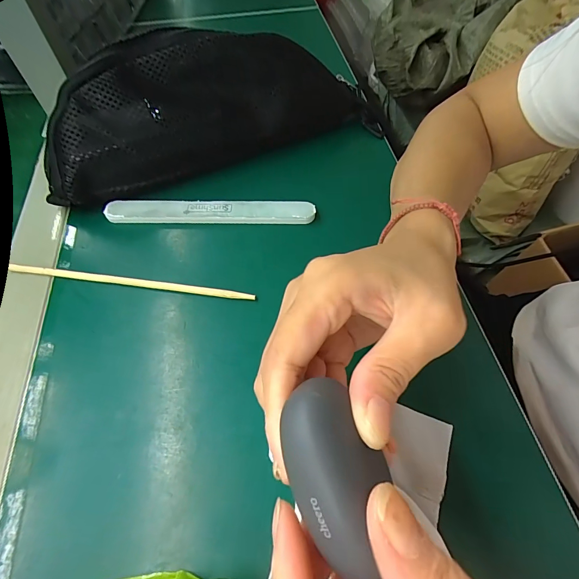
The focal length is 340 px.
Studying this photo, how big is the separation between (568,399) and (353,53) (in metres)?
1.582

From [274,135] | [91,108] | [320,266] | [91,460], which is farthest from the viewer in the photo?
[274,135]

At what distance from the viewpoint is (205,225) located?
11.32 inches

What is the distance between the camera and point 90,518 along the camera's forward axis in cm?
18.1

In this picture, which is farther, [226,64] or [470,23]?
[470,23]

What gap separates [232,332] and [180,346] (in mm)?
35

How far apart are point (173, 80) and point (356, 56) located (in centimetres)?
145.2

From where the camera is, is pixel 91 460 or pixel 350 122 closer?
pixel 91 460

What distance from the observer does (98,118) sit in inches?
10.18

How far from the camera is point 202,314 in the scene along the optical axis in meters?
0.243

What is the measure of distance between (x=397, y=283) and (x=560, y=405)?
28.5 centimetres

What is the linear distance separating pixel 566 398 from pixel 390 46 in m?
1.101

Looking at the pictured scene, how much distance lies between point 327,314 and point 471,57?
1.121 meters

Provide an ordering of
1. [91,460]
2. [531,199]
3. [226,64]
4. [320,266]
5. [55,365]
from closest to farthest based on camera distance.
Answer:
[320,266] < [91,460] < [55,365] < [226,64] < [531,199]

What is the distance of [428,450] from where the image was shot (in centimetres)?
19.4

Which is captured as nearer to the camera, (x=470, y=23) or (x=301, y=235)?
(x=301, y=235)

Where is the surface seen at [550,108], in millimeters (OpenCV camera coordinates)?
(179, -124, 233)

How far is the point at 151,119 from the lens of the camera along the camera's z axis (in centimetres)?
27.0

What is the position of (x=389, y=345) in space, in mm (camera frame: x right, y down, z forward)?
(40, 23, 136)

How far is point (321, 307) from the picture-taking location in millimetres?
136

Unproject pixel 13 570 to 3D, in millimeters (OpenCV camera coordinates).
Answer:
(-136, 138, 168)

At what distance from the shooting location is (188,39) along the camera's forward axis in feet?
0.885

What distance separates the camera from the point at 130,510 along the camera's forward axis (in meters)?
0.182
